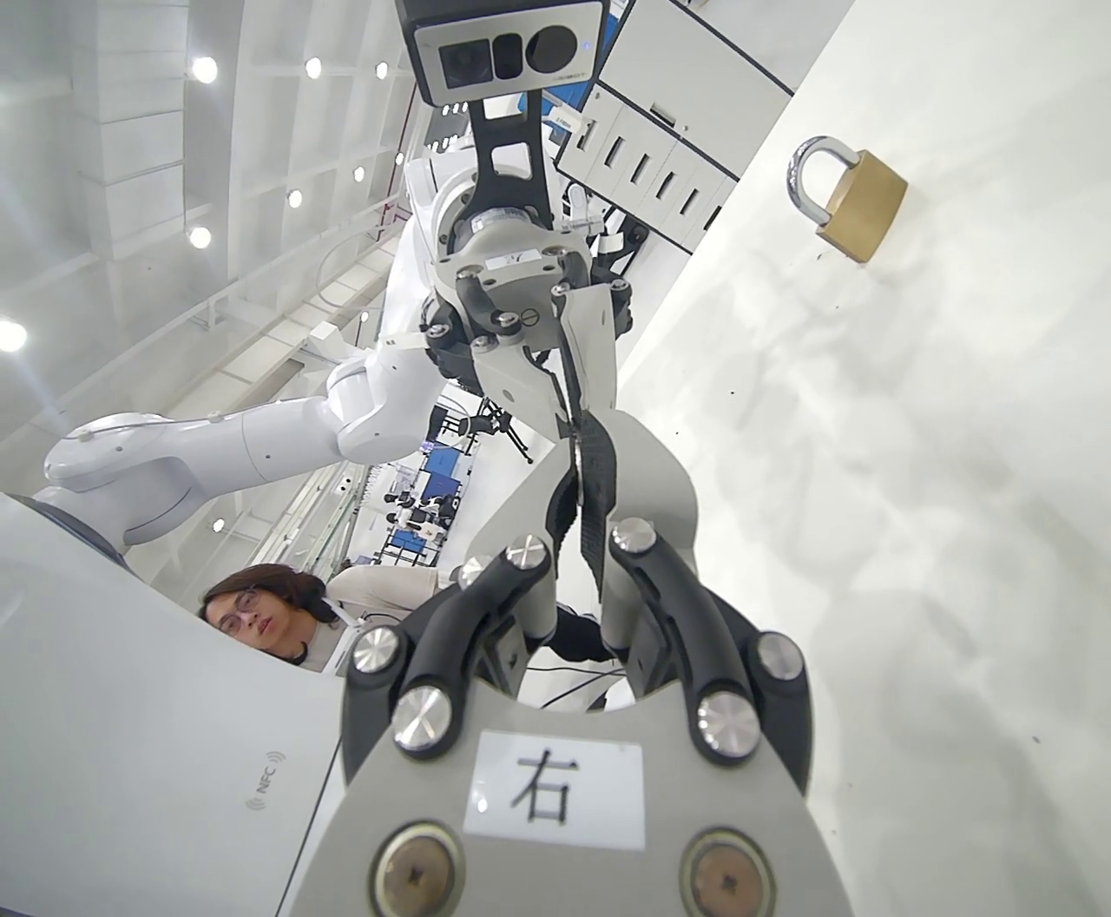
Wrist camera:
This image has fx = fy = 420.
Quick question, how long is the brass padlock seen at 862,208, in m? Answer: I'd guess 0.058m.
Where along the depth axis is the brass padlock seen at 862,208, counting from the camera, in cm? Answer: It's 19.9cm away.
